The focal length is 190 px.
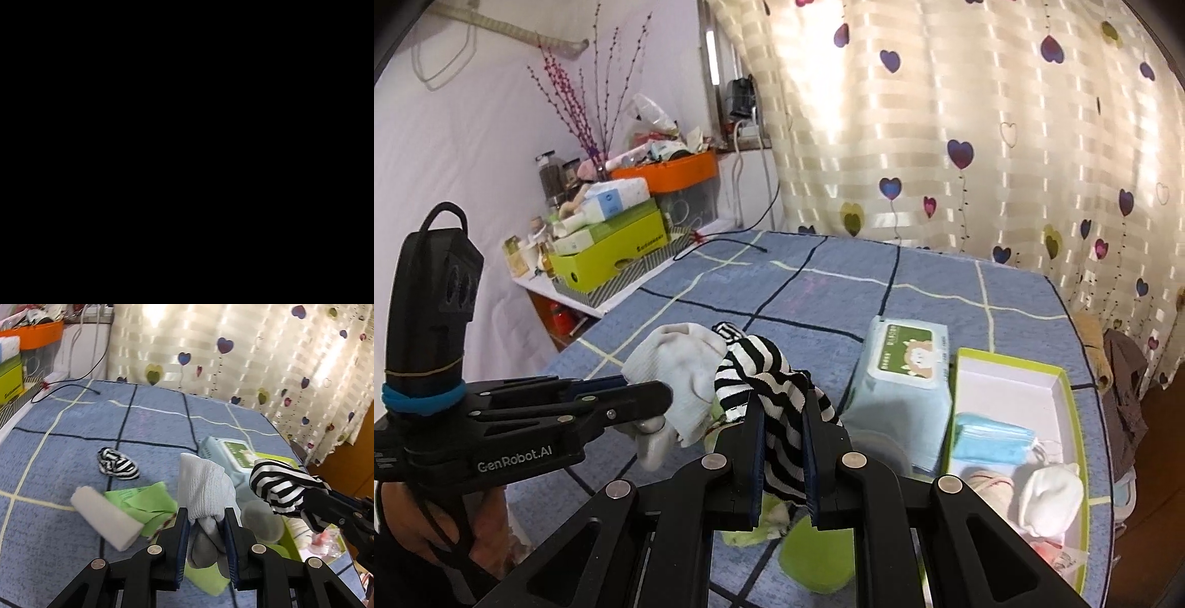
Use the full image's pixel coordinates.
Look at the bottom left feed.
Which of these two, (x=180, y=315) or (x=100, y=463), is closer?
(x=100, y=463)

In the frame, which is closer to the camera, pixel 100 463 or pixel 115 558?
pixel 115 558

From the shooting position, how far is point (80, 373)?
1.990ft

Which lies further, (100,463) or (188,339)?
(188,339)

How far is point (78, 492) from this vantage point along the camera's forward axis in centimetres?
21.9

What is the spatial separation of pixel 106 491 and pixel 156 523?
0.320ft

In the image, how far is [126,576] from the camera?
0.063 metres

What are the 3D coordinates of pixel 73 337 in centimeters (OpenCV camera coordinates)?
(-44.0, -45.1, 50.5)

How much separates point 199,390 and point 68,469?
576 millimetres

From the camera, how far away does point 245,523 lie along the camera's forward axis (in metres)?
0.220

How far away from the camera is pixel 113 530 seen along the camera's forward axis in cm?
20.0

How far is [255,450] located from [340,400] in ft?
2.410

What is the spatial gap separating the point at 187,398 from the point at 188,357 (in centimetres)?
14.5

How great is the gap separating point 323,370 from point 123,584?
1057mm

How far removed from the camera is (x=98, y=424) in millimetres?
375

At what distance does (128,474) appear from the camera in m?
0.277

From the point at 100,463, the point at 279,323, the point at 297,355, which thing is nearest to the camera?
the point at 100,463

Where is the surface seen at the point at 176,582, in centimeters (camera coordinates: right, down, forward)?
(-0.5, 5.2, 6.4)

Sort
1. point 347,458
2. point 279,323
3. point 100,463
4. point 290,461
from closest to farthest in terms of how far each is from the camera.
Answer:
point 100,463
point 290,461
point 279,323
point 347,458

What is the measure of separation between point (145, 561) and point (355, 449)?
121.1cm

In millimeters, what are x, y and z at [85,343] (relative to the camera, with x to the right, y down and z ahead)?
(-393, -429, 539)

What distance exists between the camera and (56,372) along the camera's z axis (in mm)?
567

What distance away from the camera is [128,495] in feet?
0.865
